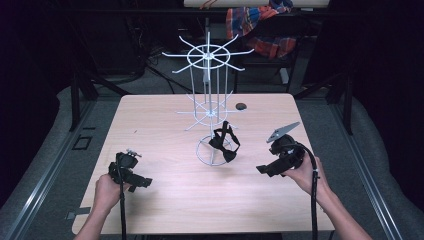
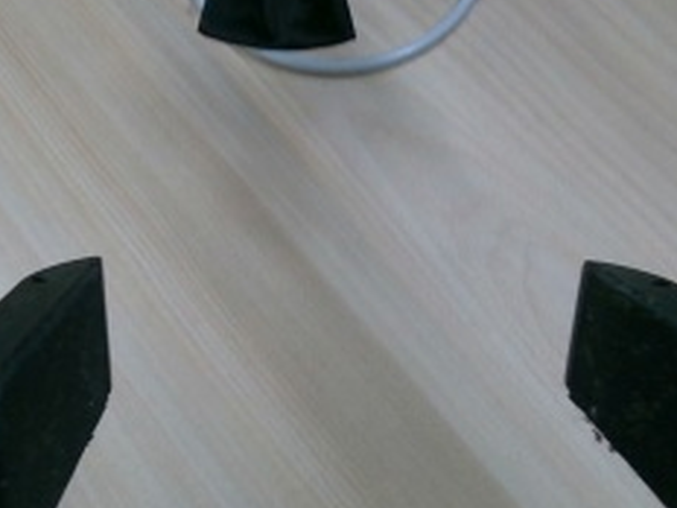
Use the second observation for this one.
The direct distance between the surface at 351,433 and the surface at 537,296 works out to 8.6 cm.
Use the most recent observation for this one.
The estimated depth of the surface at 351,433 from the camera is 22.6 cm.
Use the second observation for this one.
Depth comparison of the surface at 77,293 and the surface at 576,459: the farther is the surface at 576,459.
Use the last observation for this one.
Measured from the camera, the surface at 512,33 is 27.3 cm away.
